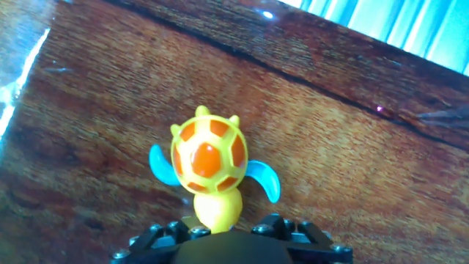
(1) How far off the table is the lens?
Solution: 0.318 m
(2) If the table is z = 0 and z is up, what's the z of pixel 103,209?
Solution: 0.000 m
